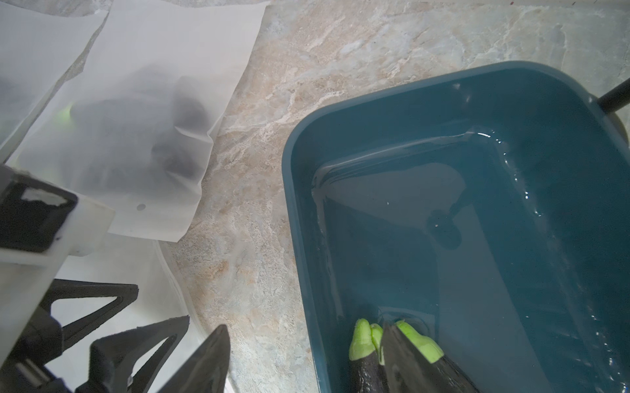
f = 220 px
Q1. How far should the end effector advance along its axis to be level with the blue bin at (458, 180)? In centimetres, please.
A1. around 15.7 cm

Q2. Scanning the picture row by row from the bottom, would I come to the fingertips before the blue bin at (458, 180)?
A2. yes

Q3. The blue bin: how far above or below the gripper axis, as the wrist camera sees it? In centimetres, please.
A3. up by 0.9 cm

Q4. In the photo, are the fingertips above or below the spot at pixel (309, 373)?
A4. above

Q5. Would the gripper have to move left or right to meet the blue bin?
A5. right

